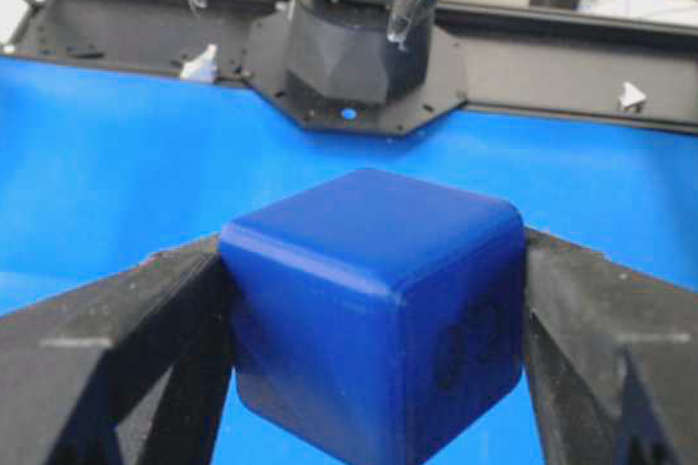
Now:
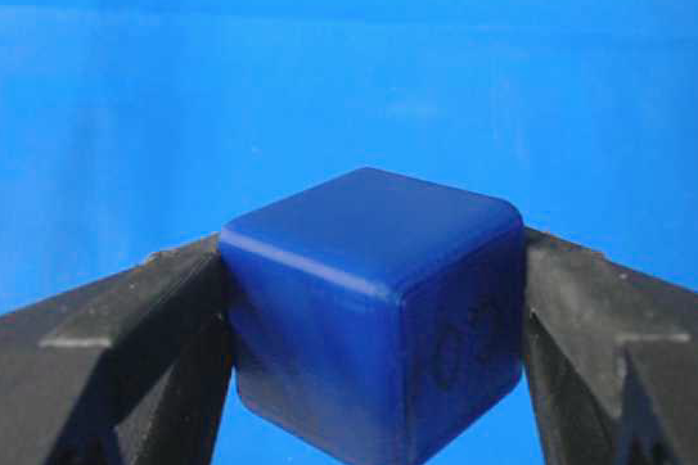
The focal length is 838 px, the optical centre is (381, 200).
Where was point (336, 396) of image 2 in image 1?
moved
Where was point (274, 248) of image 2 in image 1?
moved
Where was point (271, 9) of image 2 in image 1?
hidden
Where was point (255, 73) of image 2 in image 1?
hidden
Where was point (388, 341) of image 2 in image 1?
moved
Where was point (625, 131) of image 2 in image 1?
hidden
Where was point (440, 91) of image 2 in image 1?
hidden
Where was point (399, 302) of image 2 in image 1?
moved
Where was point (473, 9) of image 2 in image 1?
hidden
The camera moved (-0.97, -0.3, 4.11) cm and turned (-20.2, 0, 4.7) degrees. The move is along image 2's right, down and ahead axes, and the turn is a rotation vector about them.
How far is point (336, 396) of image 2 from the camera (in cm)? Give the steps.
In image 1: it moved, so can't triangulate
Depth by eye: about 13.1 cm
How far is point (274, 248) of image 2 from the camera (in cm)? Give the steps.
In image 1: it moved, so can't triangulate
Depth by eye: about 13.1 cm
